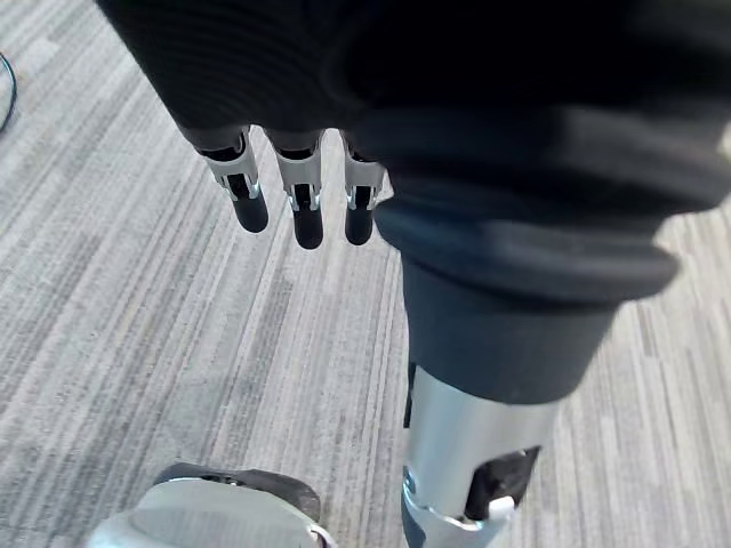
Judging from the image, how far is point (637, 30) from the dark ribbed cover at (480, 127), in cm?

2.0cm

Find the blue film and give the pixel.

Not visible

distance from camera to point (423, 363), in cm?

7.3cm

